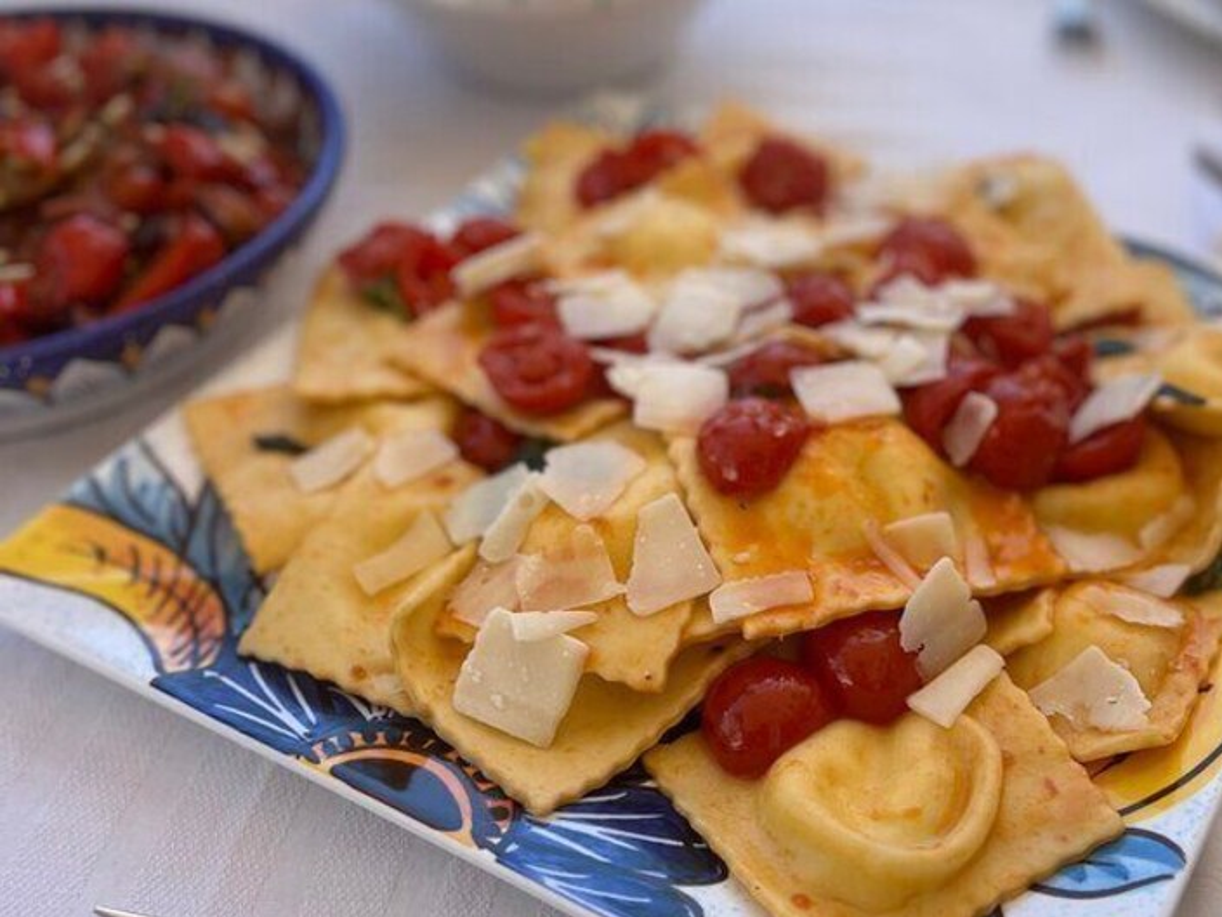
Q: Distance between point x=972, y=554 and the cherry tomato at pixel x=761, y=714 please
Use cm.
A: about 6.8 centimeters
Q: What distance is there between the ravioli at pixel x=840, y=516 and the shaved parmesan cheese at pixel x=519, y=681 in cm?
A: about 8.0 centimeters
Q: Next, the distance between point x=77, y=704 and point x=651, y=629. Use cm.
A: about 13.7 centimeters
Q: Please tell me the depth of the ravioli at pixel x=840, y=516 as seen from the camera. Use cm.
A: about 49.3 centimeters
